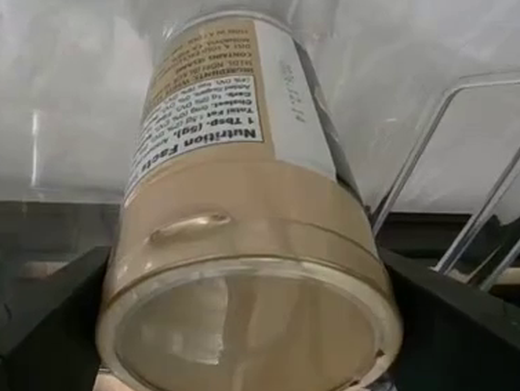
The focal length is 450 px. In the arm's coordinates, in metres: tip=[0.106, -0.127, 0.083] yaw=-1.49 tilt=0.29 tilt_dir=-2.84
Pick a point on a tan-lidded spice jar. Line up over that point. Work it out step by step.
Tan-lidded spice jar: at (236, 169)
Where the gripper would land: (239, 265)
Offset right in the picture ≈ -0.003 m
Offset up in the picture ≈ 0.033 m
Picture right, in the arm's axes = (cos(yaw), sin(yaw)) = (cos(-1.49), sin(-1.49)) = (0.081, -0.997)
Picture up, in the arm's axes = (-sin(yaw), cos(yaw)) = (0.997, 0.081)
Move = offset right · picture right + offset up · picture up = -0.003 · (0.081, -0.997) + 0.033 · (0.997, 0.081) = (0.033, 0.006) m
New position = tip + move = (0.106, -0.127) + (0.033, 0.006) = (0.139, -0.121) m
Distance to move = √(0.033² + 0.006²) = 0.034 m
Lined up already (within 0.02 m)? 0.034 ≥ 0.02, so no
